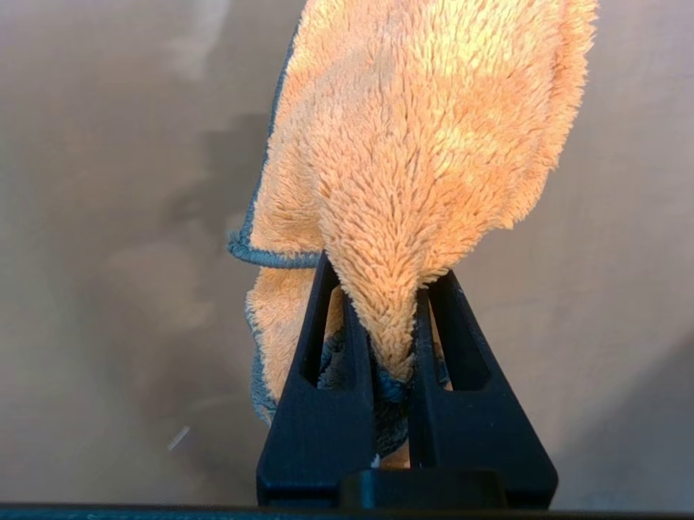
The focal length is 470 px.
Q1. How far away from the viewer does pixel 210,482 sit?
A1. 46.1 cm

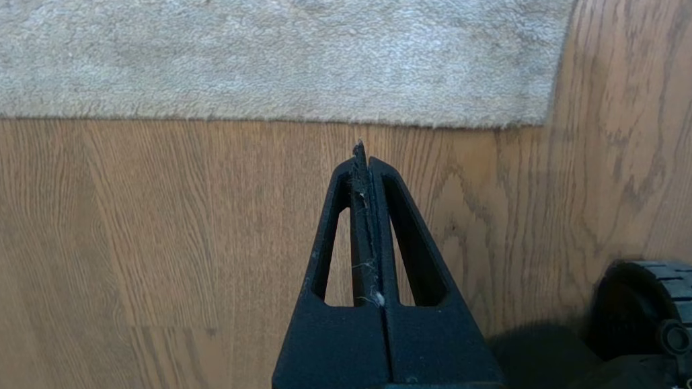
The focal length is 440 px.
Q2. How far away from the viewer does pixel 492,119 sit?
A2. 42.4 cm

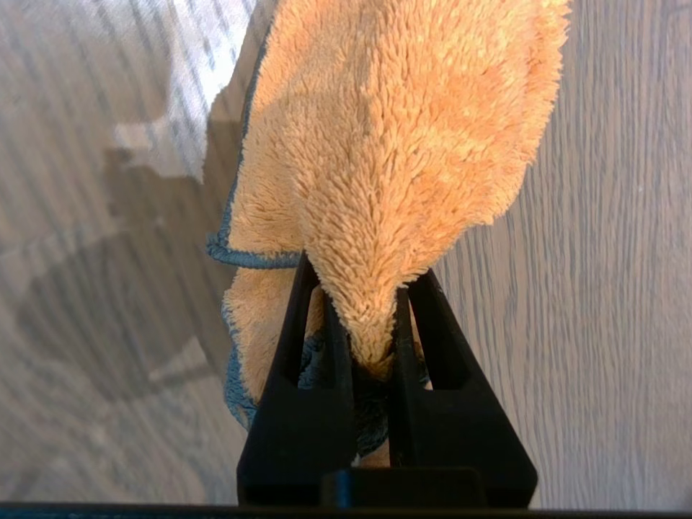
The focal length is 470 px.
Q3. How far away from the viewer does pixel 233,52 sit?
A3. 16.7 cm

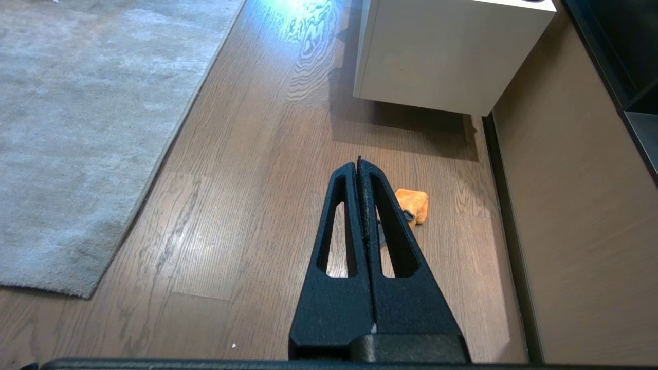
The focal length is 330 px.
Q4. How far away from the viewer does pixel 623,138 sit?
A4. 53.5 cm

